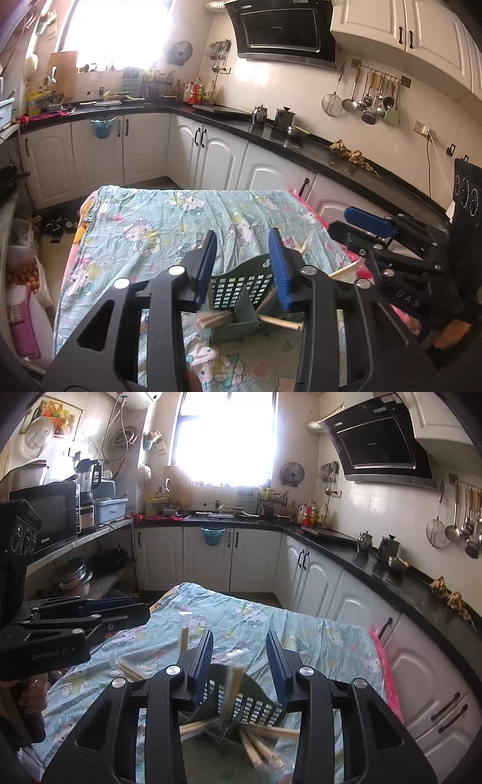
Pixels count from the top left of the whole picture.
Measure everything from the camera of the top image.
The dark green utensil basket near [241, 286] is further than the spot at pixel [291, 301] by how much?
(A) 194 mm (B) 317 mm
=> A
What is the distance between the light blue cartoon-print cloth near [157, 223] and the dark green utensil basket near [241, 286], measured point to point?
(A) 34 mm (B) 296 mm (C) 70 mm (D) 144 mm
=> B
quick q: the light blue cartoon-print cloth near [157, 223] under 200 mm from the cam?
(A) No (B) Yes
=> A
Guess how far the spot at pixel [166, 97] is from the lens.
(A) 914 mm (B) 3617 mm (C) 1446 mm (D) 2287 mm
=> C
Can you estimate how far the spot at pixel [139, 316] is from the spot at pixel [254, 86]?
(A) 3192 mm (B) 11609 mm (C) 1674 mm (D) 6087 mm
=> C
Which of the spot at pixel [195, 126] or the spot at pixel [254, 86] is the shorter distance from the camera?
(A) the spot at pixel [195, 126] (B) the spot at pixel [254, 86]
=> A
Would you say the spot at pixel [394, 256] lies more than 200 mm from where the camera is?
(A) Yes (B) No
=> B
